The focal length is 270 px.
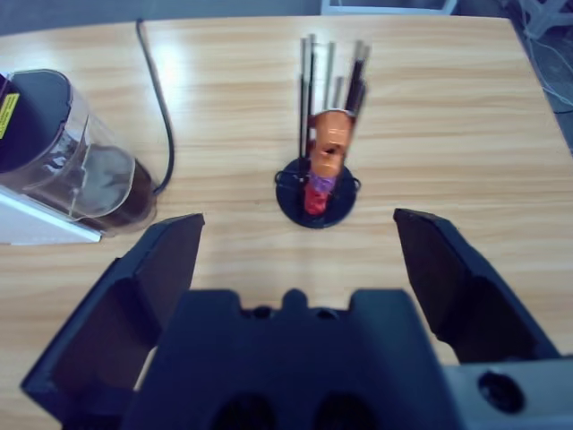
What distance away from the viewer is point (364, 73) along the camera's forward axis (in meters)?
0.441

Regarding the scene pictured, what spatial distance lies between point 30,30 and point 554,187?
8.284ft

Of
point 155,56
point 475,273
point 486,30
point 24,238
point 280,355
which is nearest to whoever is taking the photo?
point 280,355

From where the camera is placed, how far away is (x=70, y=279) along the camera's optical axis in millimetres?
328

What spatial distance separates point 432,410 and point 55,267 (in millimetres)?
437

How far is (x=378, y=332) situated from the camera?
50mm

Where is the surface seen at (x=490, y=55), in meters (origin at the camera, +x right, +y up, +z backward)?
(0.348, 0.304, -0.460)

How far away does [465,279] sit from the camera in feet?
0.246

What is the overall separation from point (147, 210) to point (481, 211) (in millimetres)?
445

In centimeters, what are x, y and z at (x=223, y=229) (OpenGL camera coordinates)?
(-9.3, -0.3, -35.2)

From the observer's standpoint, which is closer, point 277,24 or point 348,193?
point 348,193

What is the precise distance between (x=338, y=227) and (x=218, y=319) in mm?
311

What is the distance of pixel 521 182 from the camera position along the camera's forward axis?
14.99 inches

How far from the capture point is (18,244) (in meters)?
0.341

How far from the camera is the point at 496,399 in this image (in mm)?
48

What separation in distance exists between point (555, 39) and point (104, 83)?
8.011 feet

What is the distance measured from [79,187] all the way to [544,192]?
0.573 metres

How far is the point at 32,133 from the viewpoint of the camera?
0.198 meters

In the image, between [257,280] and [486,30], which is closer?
[257,280]

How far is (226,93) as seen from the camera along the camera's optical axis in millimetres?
423

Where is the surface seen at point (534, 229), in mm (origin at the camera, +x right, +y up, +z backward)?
(329, -3, -358)

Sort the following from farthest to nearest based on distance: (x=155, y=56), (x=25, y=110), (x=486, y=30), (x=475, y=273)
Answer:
1. (x=486, y=30)
2. (x=155, y=56)
3. (x=25, y=110)
4. (x=475, y=273)
